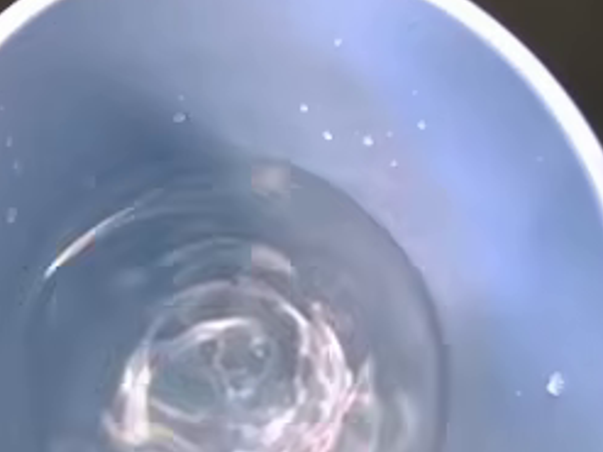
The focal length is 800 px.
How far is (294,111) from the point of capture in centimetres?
10.9

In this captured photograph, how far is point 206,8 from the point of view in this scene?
9.2 cm

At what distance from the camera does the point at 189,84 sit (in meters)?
0.10

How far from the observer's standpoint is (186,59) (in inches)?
3.89

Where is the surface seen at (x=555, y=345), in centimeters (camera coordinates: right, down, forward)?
(2.7, 1.3, 9.3)

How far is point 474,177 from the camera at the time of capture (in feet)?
0.33

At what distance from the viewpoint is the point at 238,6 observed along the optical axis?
9.2cm

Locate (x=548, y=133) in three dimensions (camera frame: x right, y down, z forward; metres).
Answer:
(0.025, -0.010, 0.088)

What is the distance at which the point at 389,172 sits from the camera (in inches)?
4.42

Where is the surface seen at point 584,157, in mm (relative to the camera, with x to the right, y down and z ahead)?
(28, -7, 85)

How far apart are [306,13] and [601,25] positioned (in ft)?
0.86

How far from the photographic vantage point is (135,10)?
0.09 metres

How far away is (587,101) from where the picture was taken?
313 mm
